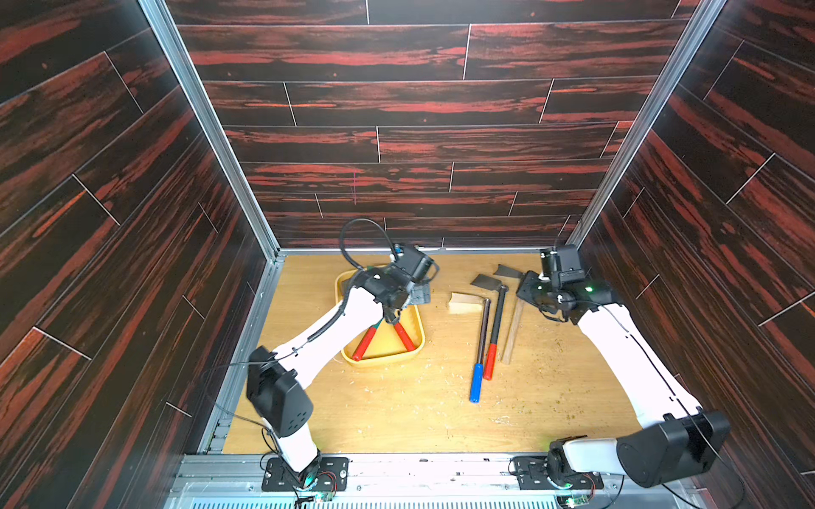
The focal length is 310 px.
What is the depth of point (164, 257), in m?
0.715
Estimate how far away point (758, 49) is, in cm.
58.8
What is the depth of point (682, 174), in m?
0.748
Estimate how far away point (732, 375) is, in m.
0.640
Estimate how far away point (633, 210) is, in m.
0.917
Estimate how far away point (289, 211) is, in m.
1.104
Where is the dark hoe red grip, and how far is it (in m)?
(479, 280), 1.069 m
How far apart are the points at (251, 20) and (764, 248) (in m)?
1.143
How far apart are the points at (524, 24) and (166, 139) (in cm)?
86.1
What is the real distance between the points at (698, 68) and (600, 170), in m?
0.306
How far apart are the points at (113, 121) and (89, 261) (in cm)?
27.1
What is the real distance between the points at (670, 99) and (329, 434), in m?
1.239
